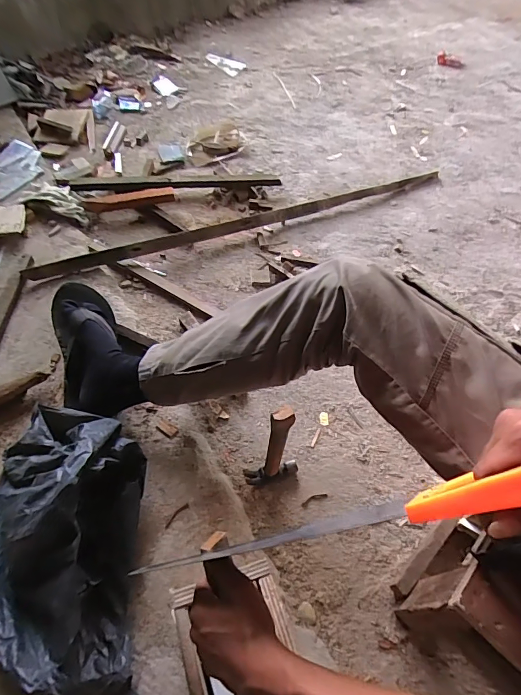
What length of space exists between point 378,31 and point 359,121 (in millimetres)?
875

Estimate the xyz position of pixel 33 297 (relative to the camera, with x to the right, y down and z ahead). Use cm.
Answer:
(-50.0, -10.9, 87.1)

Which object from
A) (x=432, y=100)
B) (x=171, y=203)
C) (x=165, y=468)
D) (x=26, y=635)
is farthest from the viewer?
(x=432, y=100)

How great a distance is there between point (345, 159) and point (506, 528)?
1.227 meters

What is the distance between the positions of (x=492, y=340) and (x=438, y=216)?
797mm

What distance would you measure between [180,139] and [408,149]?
76.1 cm

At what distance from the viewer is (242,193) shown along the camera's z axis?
3.680ft

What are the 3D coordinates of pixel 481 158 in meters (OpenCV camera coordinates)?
(0.706, -0.606, 1.267)

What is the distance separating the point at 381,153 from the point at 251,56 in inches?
33.25

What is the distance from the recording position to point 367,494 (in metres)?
0.678

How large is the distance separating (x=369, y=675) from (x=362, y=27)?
2458 millimetres

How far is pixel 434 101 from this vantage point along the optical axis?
1492 mm

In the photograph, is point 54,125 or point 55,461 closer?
point 55,461

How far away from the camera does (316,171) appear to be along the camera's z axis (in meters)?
1.230

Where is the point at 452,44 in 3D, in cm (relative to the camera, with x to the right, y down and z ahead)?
(84.6, -133.9, 174.9)

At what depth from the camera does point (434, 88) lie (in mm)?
1551

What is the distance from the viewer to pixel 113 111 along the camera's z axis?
1396 mm

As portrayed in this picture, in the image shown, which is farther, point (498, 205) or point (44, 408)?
point (498, 205)

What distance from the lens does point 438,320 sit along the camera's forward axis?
0.451m

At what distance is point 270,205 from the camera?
1.127m

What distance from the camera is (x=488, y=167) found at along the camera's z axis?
124.1 cm

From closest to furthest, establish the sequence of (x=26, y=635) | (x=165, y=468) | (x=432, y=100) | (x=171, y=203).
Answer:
1. (x=26, y=635)
2. (x=165, y=468)
3. (x=171, y=203)
4. (x=432, y=100)

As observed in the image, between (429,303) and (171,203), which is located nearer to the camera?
(429,303)
